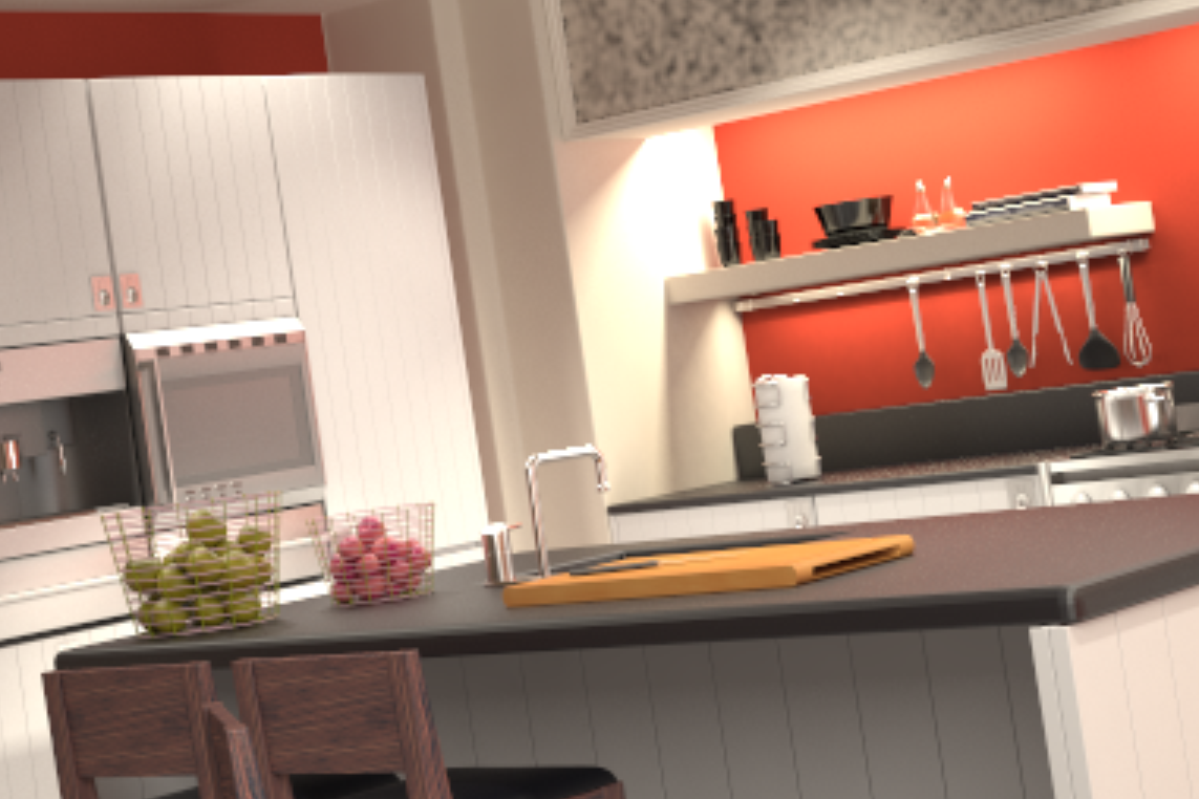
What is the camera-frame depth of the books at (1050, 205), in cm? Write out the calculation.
Edge pixels: (964, 216), (1116, 191)
True span across the view ≈ 42.3 cm
Apparent span = sqrt((1116 - 964)^2 + (216 - 191)^2) = 154 px
Focal length ≈ 2790 px
Distance from the camera = focal length * true span / apparent span = 2790 * 42.3 / 154 = 766.3 cm
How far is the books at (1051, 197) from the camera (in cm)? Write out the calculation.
Edge pixels: (967, 211), (1116, 189)
True span across the view ≈ 41.4 cm
Apparent span = sqrt((1116 - 967)^2 + (211 - 189)^2) = 151 px
Distance from the camera = focal length * true span / apparent span = 2790 * 41.4 / 151 = 764.9 cm
